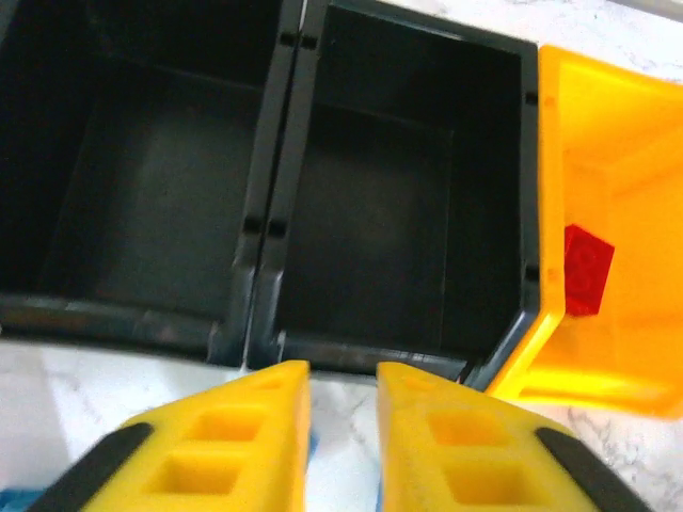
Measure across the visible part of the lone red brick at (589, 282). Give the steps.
Real size ≈ 5.0 cm
Edges: (589, 233), (589, 315)
Apparent size = 315 - 233 = 82 px
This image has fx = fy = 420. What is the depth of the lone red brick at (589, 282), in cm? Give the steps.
Depth = focal length * real size / apparent size = 420 * 5.0 / 82 = 25.6 cm
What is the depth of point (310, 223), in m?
0.246
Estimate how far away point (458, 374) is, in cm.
20.7
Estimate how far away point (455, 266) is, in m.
0.247
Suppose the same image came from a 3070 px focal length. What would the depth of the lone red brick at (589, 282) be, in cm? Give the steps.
Depth = focal length * real size / apparent size = 3070 * 5.0 / 82 = 187.2 cm
